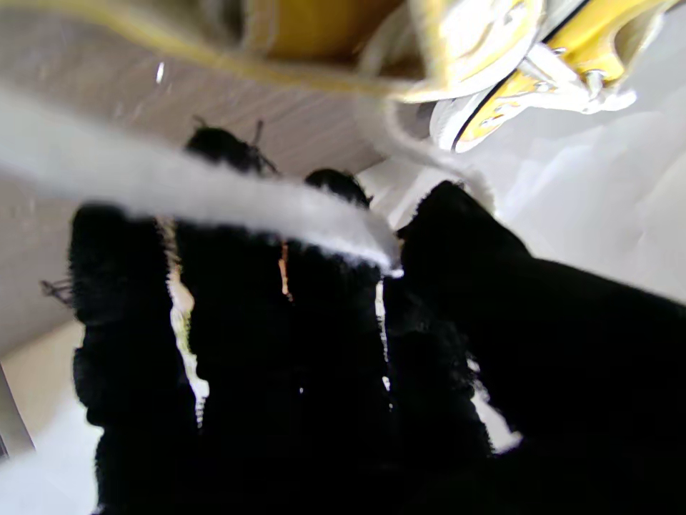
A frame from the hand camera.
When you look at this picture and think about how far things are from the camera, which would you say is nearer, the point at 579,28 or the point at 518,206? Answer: the point at 579,28
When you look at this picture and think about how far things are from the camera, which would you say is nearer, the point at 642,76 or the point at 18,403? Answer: the point at 18,403
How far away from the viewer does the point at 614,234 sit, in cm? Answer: approximately 49.7 cm
